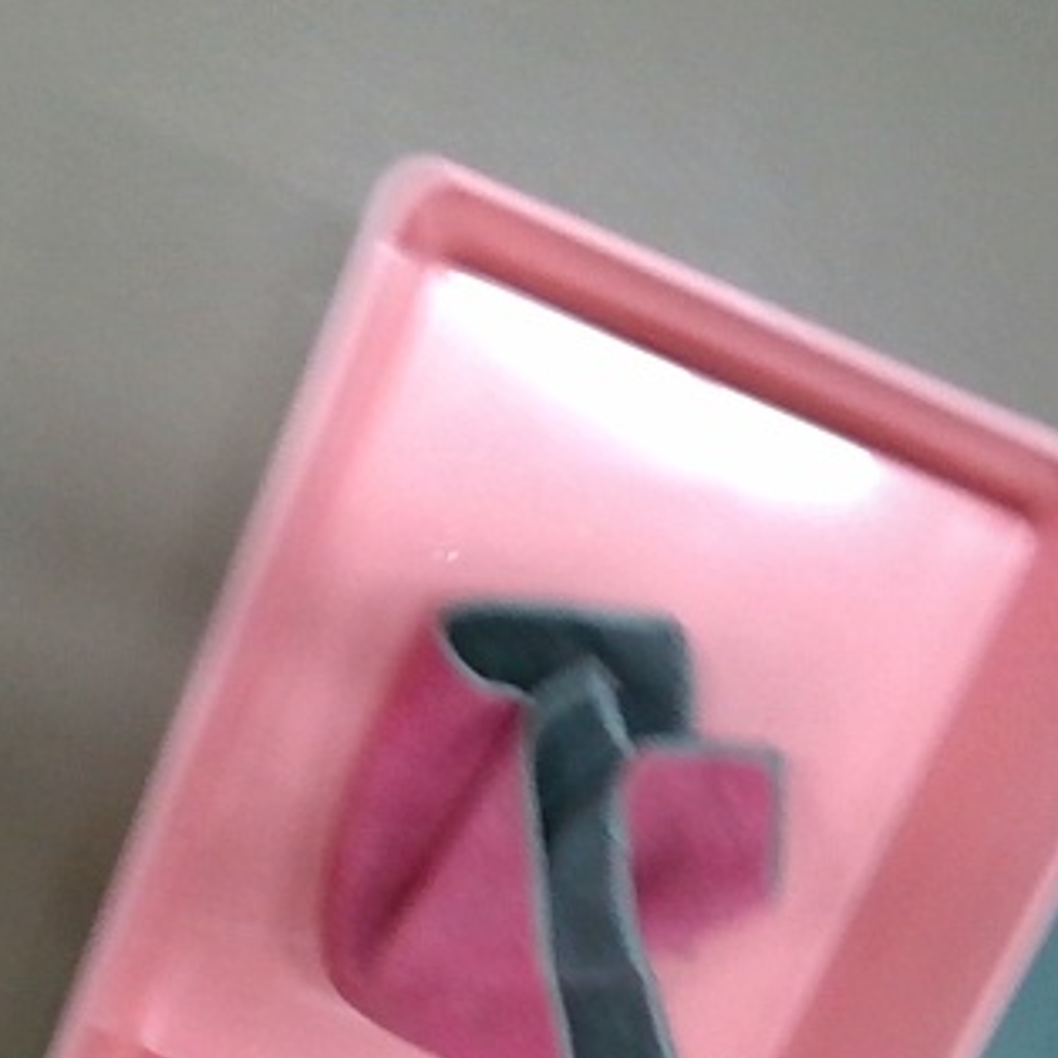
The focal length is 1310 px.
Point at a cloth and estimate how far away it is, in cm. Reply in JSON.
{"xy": [540, 833], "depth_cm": 43.1}
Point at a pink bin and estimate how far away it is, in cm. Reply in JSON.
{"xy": [951, 608], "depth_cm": 44.9}
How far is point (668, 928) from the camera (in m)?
0.456
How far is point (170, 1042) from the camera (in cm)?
46.6
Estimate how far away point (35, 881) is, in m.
0.459
